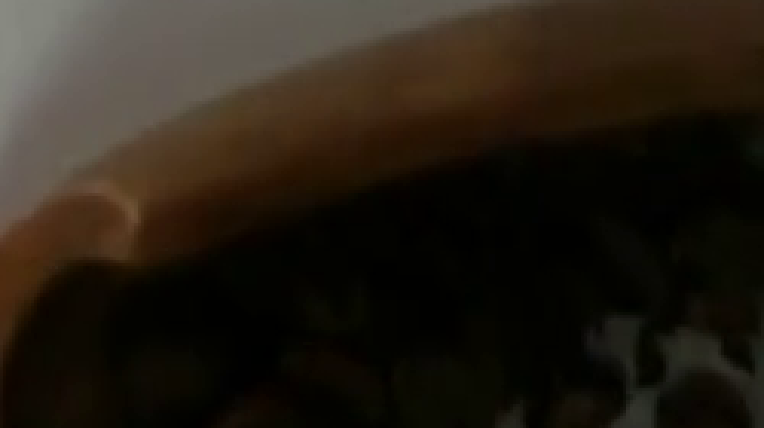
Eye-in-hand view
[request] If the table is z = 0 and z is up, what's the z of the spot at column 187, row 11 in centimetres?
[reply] ~0.0 centimeters
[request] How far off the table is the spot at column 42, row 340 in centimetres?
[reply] ~1.6 centimeters
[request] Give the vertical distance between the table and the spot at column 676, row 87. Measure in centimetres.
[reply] ~2.4 centimeters
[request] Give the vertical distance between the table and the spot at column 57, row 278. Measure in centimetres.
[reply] ~1.8 centimeters
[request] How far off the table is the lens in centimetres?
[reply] ~15.8 centimeters
